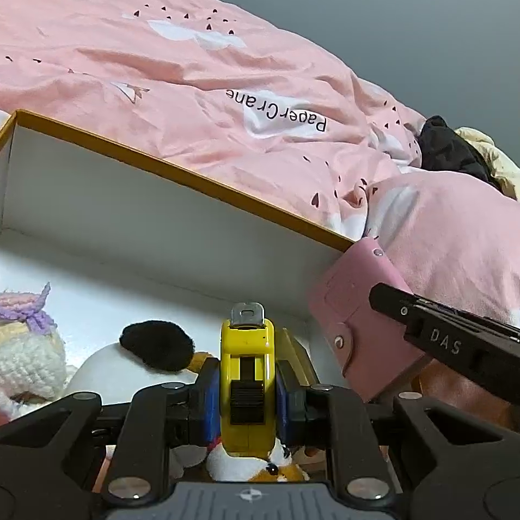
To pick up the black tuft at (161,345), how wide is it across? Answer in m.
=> Something like 0.034 m.
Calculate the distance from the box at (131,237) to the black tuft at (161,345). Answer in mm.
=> Around 121 mm, point to point.
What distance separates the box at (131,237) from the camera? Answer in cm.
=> 28.6 cm or so.
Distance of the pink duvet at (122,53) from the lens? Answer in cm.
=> The pink duvet at (122,53) sits about 46.3 cm away.
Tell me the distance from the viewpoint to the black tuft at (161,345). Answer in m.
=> The camera is 0.191 m from the black tuft at (161,345).
